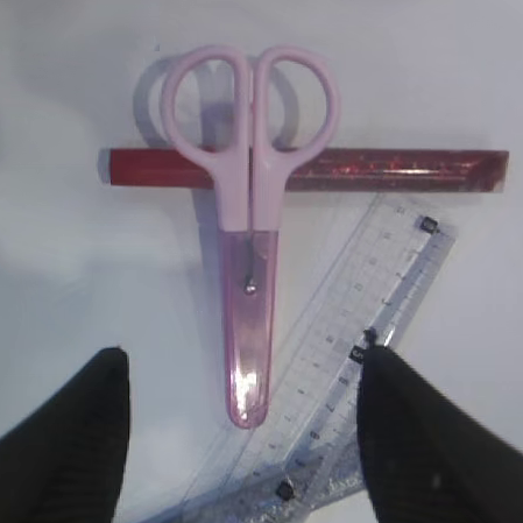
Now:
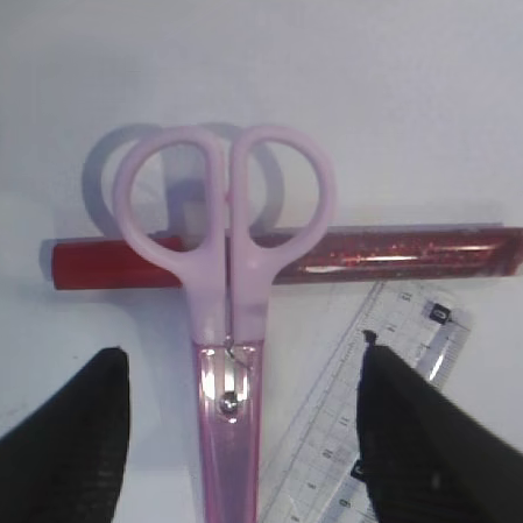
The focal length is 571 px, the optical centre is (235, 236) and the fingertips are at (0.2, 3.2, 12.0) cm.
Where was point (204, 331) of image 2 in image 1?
[229, 219]
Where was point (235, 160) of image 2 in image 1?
[259, 73]
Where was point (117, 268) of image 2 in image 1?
[160, 167]
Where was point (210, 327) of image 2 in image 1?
[234, 217]
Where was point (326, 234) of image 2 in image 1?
[333, 148]
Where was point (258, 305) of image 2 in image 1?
[273, 200]
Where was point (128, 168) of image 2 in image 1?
[173, 79]
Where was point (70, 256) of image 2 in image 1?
[124, 157]
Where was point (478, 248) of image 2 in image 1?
[461, 165]
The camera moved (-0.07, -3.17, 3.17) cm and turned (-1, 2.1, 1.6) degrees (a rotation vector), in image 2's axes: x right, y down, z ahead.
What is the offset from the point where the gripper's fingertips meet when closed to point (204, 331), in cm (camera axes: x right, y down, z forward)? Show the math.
Match in image 1: (229, 219)
Lens distortion: small
Without the rotation = (229, 219) rotated by (1, -2.1, -1.6) degrees = (207, 209)
Parallax in y = 209 - 331 = -122 px
Pixels from centre = 209 - 236 = -27 px
Depth = (focal length * move down - pixels from centre * move ahead) / parallax = (571 * (-3.17) - (-27) * 3.17) / (-122) = (-1810.07 - (-85.59)) / (-122) = -1724.48 / (-122) = 14.1 cm
Right of the camera = (x - centre x) * depth / focal length = (204 - 235) * 14.1 / 571 = -0.8 cm
Down from the camera = (y - centre y) * depth / focal length = (331 - 236) * 14.1 / 571 = 2.3 cm
Offset = (right, down, depth) - fingertips = (-0.8, 2.3, 14.1) - (0.2, 3.2, 12.0) = (-1.0, -0.9, 2.1) cm
Would the fingertips close on that exact spot? no
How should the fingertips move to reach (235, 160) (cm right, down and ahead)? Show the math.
Match in image 1: (259, 73)
Lens distortion: small
Without the rotation = (259, 73) rotated by (1, -2.1, -1.6) degrees = (233, 62)
Parallax in y = 62 - 160 = -98 px
Pixels from centre = 62 - 236 = -174 px
Depth = (focal length * move down - pixels from centre * move ahead) / parallax = (571 * (-3.17) - (-174) * 3.17) / (-98) = (-1810.07 - (-551.58)) / (-98) = -1258.49 / (-98) = 12.8 cm
Right of the camera = (x - centre x) * depth / focal length = (235 - 235) * 12.8 / 571 = 0.0 cm
Down from the camera = (y - centre y) * depth / focal length = (160 - 236) * 12.8 / 571 = -1.7 cm
Offset = (right, down, depth) - fingertips = (0.0, -1.7, 12.8) - (0.2, 3.2, 12.0) = (-0.2, -4.9, 0.8) cm
Would the fingertips close on that exact spot? no
